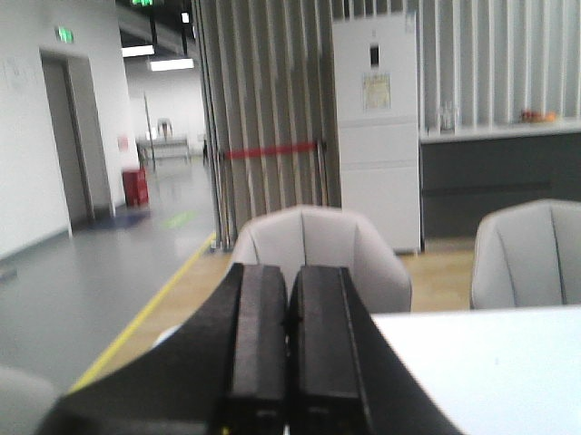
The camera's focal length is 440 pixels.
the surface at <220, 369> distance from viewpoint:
0.074 m
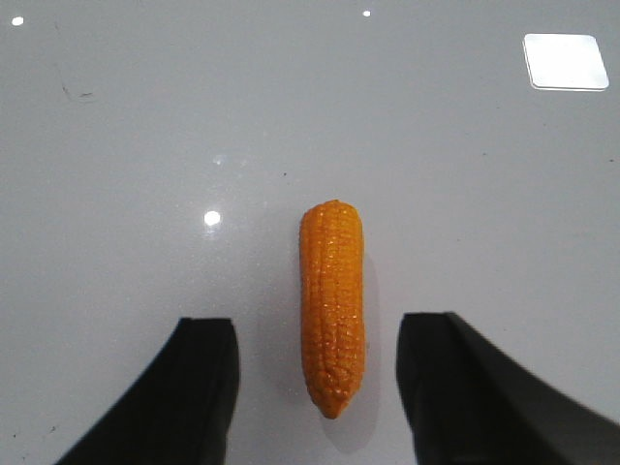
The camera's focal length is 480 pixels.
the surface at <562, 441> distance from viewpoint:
0.067 m
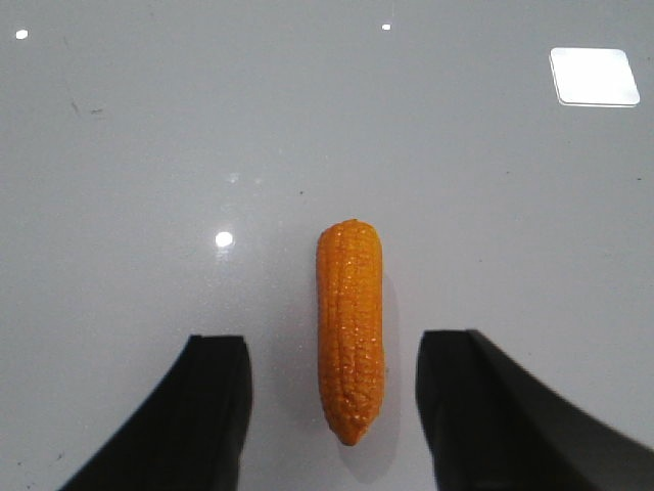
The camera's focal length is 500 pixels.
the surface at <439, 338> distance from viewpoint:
0.108 m
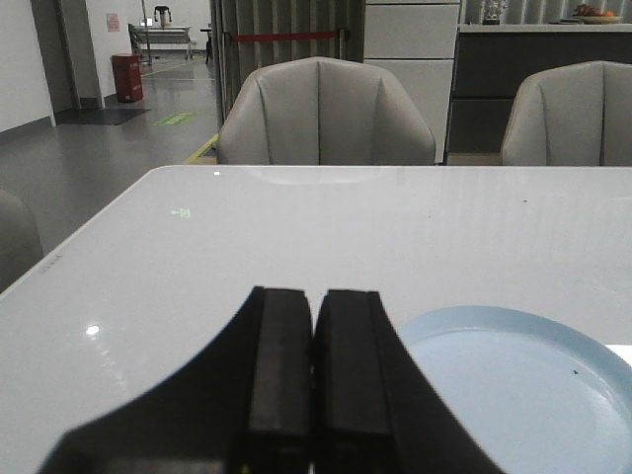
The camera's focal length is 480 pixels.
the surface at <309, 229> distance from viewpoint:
0.644 m
